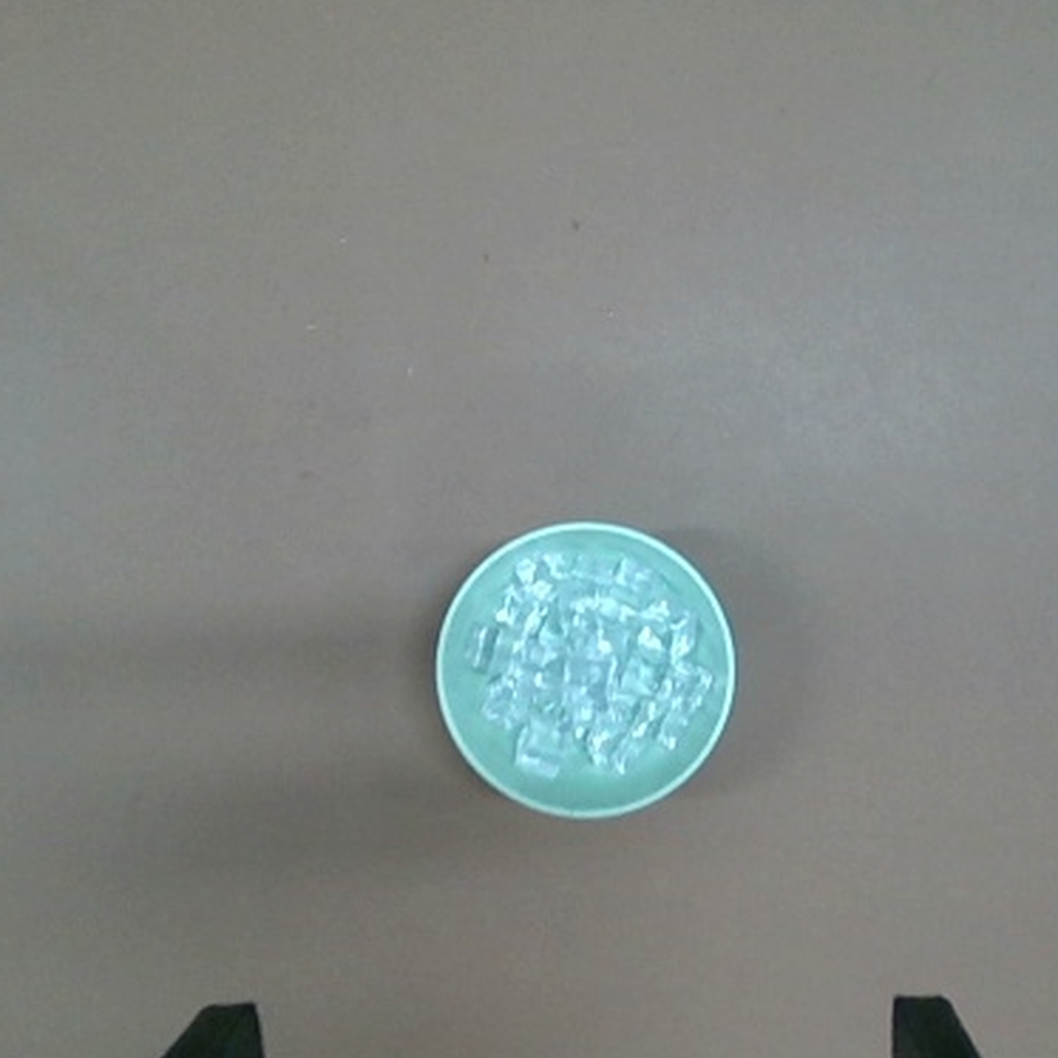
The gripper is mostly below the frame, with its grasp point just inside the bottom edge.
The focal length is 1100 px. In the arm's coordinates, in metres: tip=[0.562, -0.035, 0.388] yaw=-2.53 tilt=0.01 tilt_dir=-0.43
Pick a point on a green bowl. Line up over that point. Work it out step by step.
Green bowl: at (582, 789)
Spot straight below the gripper: (625, 668)
Error right in the picture ~ -0.022 m
Error up in the picture ~ -0.057 m
Picture right, in the arm's axes = (cos(yaw), sin(yaw)) = (cos(-2.53), sin(-2.53)) = (-0.819, -0.574)
Picture up, in the arm's axes = (-sin(yaw), cos(yaw)) = (0.574, -0.819)
Move = error right * picture right + error up * picture up = -0.022 * (-0.819, -0.574) + (-0.057) * (0.574, -0.819) = (-0.015, 0.059) m
Target = tip + move = (0.562, -0.035) + (-0.015, 0.059) = (0.547, 0.024) m
Distance to move = sqrt((-0.015)**2 + 0.059**2) = 0.061 m
Already lined up (within 0.02 m)? 0.061 >= 0.02, so no
